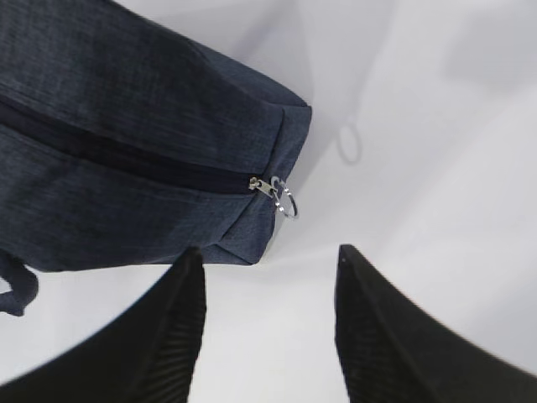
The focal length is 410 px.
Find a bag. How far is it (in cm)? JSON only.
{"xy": [148, 147], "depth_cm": 16.8}
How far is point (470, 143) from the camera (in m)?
0.302
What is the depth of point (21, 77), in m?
0.153
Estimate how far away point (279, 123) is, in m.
0.234
